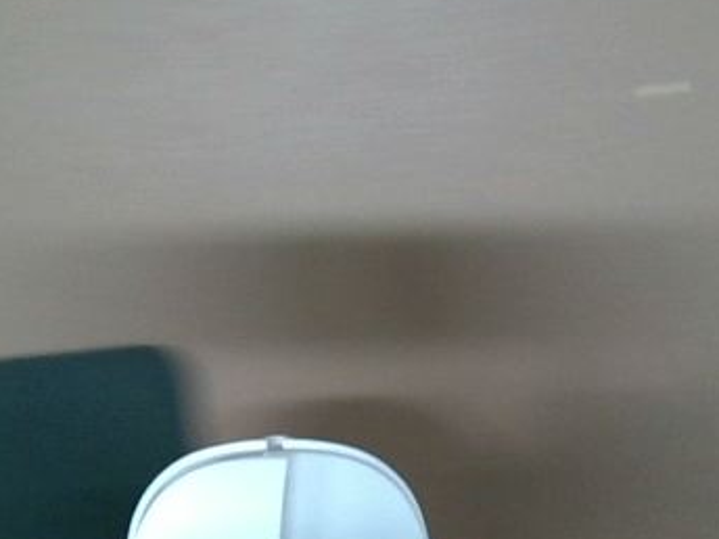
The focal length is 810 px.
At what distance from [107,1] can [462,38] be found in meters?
0.087

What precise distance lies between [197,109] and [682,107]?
0.388ft

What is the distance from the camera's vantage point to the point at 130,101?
199mm

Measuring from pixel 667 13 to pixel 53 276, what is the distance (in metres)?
0.165

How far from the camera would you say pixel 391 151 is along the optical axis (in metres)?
0.200

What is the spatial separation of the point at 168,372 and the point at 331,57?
8.9cm

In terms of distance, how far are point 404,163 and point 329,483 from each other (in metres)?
0.091

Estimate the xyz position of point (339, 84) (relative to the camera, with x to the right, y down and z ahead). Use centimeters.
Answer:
(-0.5, -4.5, 19.8)

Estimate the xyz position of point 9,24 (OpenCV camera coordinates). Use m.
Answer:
(-0.086, -0.060, 0.197)

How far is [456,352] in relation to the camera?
207 millimetres

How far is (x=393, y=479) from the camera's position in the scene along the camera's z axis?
0.139m

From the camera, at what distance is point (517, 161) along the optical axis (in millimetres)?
201

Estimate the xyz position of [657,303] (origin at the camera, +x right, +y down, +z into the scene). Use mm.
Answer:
(75, 9, 205)

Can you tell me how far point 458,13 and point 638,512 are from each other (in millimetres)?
136

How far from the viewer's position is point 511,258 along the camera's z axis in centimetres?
20.4

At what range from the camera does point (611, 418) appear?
209 millimetres

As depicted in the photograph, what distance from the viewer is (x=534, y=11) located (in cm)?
19.6

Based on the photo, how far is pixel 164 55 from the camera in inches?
7.77
